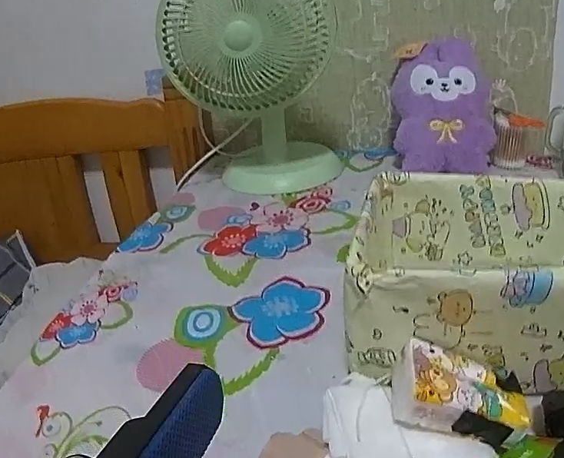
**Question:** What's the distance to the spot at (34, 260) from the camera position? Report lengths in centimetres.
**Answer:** Around 100.4 cm

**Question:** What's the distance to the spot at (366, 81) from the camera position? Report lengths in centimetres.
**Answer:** Around 70.9 cm

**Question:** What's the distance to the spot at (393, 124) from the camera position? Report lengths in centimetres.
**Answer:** Around 72.8 cm

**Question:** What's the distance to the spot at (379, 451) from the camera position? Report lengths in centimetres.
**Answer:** Around 21.4 cm

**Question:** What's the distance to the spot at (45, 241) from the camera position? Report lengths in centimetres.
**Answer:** Around 97.6 cm

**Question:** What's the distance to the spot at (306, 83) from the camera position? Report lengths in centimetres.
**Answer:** Around 54.6 cm

